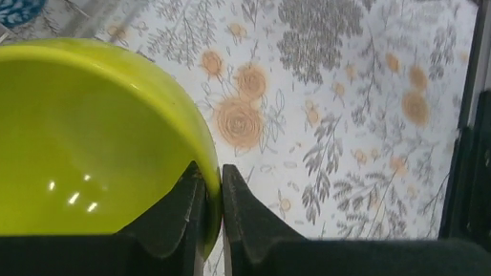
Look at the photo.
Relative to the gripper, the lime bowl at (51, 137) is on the left.
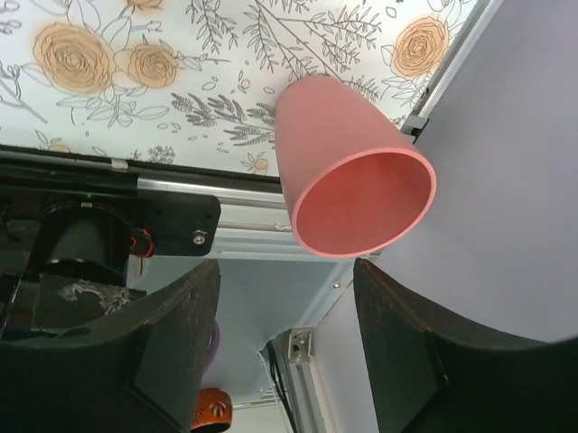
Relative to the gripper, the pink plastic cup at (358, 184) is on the right.
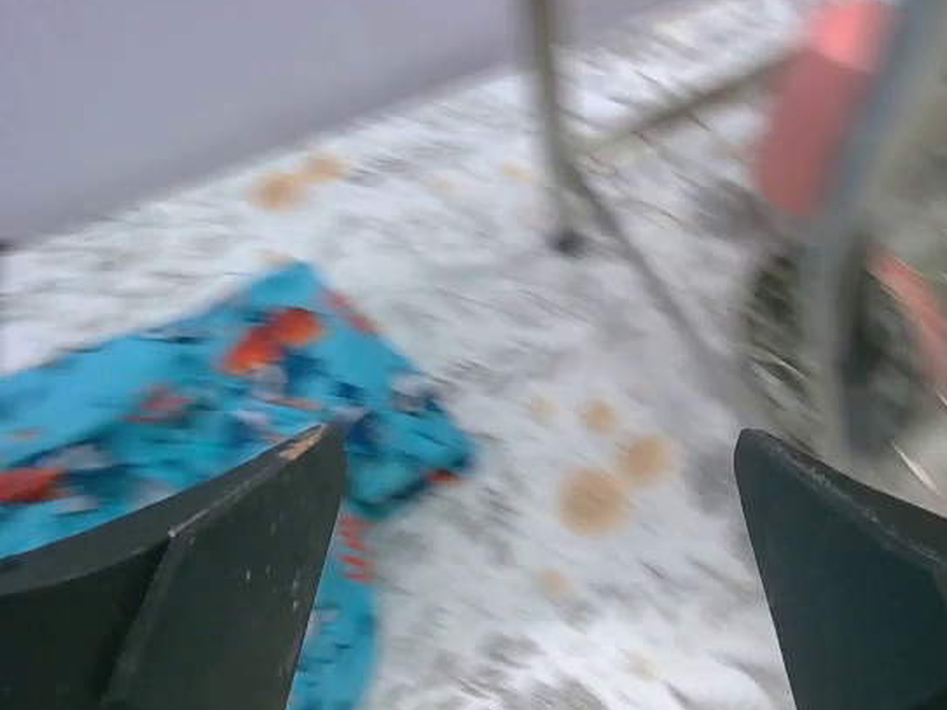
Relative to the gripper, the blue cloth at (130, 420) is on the left.
